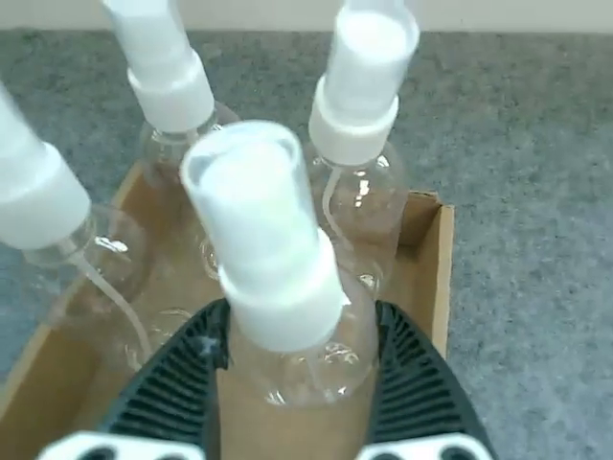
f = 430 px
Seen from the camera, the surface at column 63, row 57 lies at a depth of 323 millimeters.
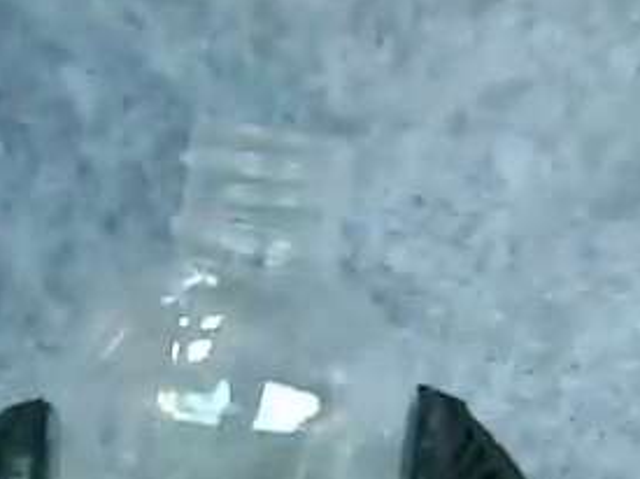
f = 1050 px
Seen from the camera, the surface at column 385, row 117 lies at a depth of 126 millimeters.
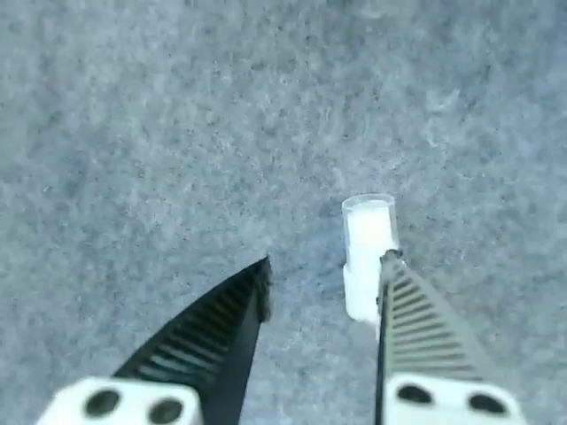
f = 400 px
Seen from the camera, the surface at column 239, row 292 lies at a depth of 114 millimeters.
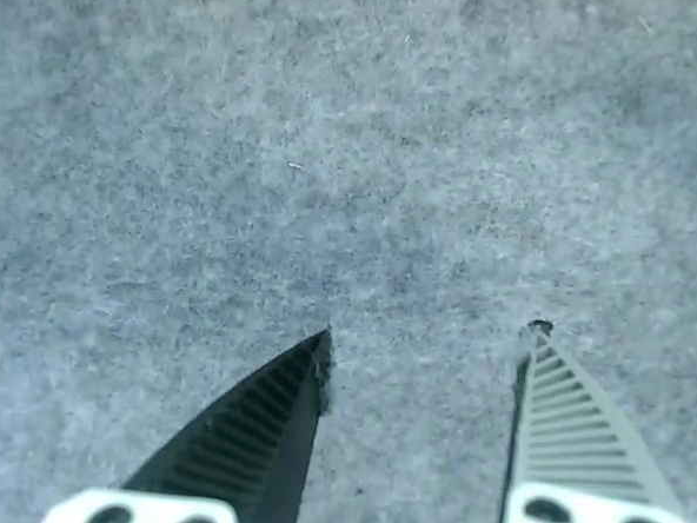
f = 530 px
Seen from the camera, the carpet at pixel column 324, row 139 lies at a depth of 143 millimeters.
